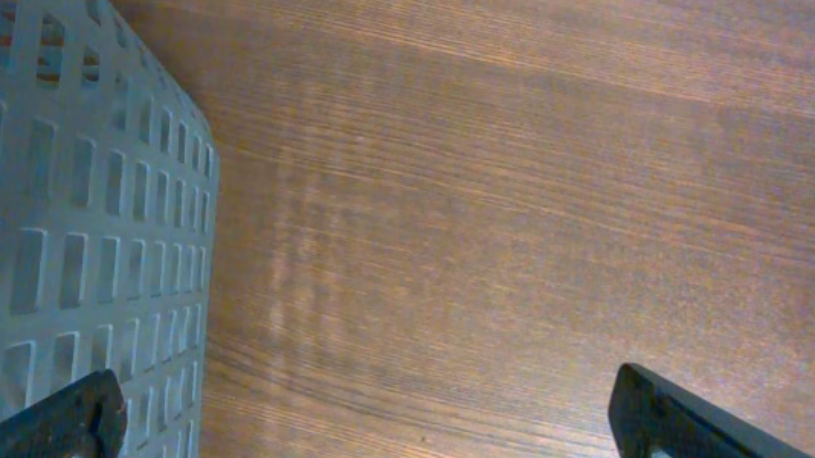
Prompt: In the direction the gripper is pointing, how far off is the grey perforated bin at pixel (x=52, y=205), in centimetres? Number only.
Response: 8

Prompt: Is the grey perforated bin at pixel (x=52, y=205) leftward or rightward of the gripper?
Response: left

